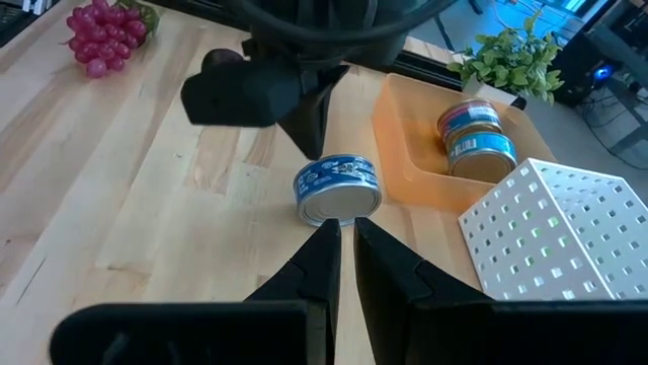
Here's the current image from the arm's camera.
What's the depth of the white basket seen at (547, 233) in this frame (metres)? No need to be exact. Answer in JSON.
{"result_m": 0.30}
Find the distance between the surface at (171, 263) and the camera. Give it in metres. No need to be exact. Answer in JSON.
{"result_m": 0.28}
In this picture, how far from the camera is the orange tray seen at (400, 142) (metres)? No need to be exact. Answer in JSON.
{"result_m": 0.38}
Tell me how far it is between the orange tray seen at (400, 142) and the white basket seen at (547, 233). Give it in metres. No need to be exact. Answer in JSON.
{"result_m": 0.17}
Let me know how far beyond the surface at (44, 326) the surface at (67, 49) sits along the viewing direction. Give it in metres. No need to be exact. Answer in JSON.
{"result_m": 0.17}
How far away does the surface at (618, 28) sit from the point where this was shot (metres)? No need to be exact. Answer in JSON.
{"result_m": 2.90}
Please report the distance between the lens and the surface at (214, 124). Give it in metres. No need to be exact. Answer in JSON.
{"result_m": 0.19}
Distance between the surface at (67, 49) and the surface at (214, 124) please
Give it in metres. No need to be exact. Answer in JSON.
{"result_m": 0.35}
